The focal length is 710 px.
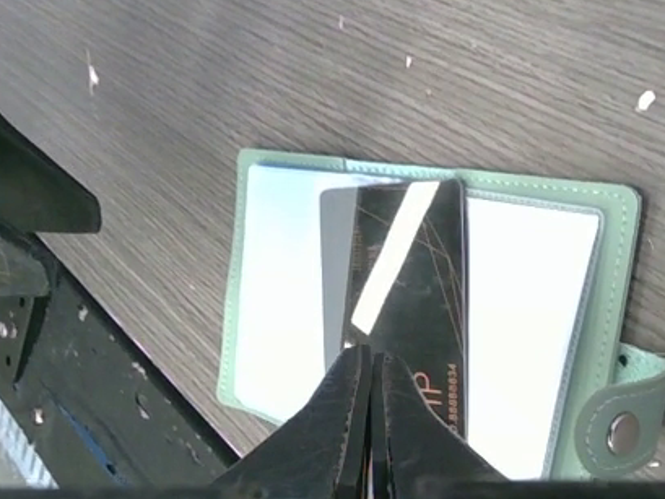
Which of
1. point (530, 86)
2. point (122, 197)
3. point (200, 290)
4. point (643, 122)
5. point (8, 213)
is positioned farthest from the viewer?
point (122, 197)

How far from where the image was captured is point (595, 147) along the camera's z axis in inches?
7.49

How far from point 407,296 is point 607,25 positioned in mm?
97

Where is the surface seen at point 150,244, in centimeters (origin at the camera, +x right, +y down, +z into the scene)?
(-8.4, -0.2, 33.4)

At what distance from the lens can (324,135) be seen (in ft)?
0.849

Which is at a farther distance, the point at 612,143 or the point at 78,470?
the point at 78,470

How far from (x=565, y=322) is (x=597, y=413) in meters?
0.039

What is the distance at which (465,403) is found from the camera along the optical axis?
208 mm

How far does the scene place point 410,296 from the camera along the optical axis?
220 mm

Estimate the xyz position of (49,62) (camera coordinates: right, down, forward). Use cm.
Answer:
(-15.2, -10.0, 39.5)

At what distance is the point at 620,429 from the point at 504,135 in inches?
3.72

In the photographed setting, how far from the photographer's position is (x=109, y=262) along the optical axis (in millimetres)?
358

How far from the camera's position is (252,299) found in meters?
0.276

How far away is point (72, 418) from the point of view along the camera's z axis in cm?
38.0

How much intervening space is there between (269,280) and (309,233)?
0.028m

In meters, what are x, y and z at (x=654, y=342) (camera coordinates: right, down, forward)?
(0.085, 0.024, 0.179)

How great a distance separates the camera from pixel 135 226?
1.122 feet

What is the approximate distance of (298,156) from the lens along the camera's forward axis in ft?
0.866

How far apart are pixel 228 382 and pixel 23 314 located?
17.2 cm

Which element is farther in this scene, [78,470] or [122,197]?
[78,470]

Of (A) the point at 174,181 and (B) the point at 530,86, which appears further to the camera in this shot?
(A) the point at 174,181

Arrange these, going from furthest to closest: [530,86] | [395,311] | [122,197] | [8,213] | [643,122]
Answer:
[122,197]
[8,213]
[395,311]
[530,86]
[643,122]

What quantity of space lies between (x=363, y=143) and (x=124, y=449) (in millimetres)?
206
